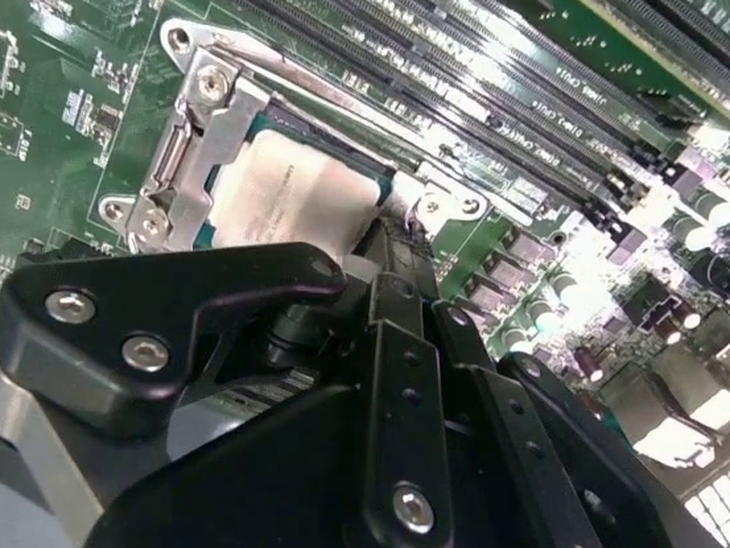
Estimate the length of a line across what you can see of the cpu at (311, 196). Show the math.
True span ~ 4.8 cm
Edge pixels: (216, 184), (379, 206)
Apparent span = sqrt((379 - 216)**2 + (206 - 184)**2) = 164 px
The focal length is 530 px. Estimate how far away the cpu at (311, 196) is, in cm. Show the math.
Distance from the camera = focal length * true span / apparent span = 530 * 4.8 / 164 = 15.5 cm
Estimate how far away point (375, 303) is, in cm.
11.0
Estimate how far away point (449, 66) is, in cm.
13.9
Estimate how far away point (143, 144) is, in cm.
15.0
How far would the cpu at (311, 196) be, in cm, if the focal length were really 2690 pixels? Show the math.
Distance from the camera = focal length * true span / apparent span = 2690 * 4.8 / 164 = 78.7 cm
